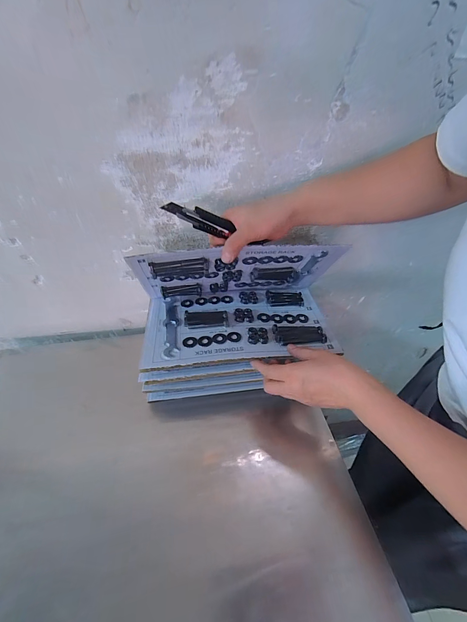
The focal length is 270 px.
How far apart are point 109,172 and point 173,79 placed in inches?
5.89

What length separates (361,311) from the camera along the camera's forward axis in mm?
686

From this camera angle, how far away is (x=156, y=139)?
1.257 feet

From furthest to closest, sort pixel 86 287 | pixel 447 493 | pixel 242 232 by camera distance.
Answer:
pixel 86 287, pixel 242 232, pixel 447 493

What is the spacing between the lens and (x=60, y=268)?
0.495m

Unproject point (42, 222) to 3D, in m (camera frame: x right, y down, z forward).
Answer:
(-0.299, -0.140, 0.435)

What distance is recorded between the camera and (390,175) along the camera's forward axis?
0.349 meters

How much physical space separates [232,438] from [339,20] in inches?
23.34

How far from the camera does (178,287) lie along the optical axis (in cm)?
50.4

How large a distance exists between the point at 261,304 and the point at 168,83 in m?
0.364

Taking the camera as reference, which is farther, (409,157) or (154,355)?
(154,355)

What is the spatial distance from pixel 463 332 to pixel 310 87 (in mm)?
361

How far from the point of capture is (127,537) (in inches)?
14.18

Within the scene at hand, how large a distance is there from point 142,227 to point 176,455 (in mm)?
381

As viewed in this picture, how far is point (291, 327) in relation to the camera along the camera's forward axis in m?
0.485

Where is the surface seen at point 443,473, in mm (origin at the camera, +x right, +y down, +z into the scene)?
(191, 149, 245)

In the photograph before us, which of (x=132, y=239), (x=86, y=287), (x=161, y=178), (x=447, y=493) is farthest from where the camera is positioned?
(x=86, y=287)

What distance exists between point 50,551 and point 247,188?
0.568 m

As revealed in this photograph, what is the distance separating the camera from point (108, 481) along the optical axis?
40.6 centimetres

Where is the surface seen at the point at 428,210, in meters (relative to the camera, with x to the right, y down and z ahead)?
(0.262, -0.135, 0.364)

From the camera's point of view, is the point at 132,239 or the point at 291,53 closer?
the point at 291,53

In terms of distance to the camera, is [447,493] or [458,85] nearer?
[447,493]

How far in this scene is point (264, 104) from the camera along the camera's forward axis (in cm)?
37.4
